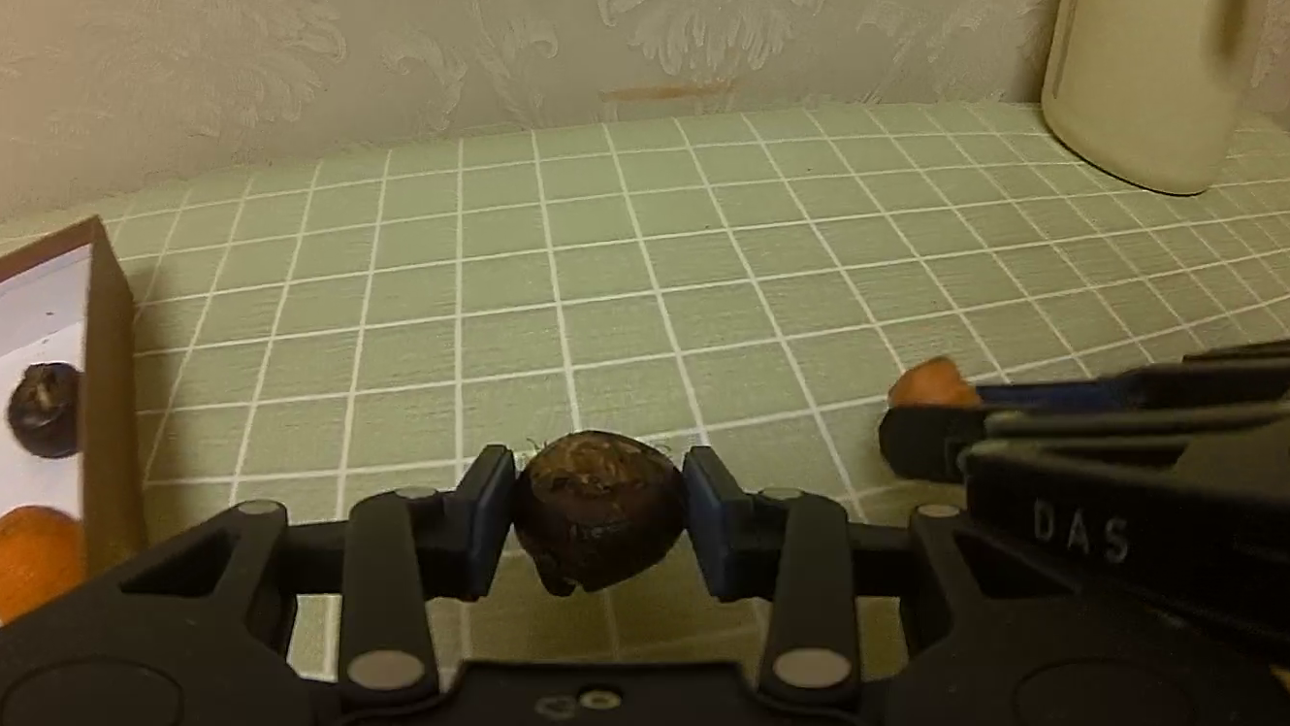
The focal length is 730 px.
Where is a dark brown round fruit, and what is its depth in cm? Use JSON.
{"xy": [599, 503], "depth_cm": 13.1}
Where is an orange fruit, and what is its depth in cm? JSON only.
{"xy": [34, 550], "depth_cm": 13.8}
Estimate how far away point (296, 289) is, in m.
0.278
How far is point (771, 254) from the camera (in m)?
0.286
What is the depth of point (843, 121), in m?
0.373
